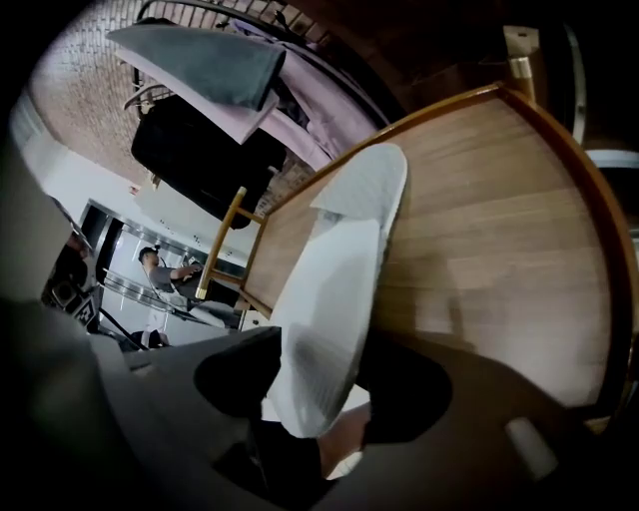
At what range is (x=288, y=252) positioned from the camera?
29.0 centimetres

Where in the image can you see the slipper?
(334, 290)

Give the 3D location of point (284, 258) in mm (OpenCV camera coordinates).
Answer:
(-74, 5, 294)

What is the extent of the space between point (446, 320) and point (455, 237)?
0.182 feet

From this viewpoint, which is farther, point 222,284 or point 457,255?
point 222,284

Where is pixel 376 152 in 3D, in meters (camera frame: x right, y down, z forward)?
(0.068, -0.128, 0.158)

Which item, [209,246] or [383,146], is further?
[209,246]

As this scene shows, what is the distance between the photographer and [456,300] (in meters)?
0.072

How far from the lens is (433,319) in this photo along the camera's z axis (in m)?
0.079

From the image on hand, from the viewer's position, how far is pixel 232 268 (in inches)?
86.53

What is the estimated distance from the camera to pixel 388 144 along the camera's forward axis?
0.157 metres

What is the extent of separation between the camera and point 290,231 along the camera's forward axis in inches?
12.56

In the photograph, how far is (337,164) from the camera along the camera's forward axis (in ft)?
0.795

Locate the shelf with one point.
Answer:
(499, 220)

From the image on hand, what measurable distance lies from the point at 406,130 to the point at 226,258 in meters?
2.349

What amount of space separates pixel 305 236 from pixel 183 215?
1.730 meters

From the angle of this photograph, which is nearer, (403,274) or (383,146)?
(403,274)

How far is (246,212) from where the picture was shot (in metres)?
0.489

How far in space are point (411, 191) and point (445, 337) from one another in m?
0.121
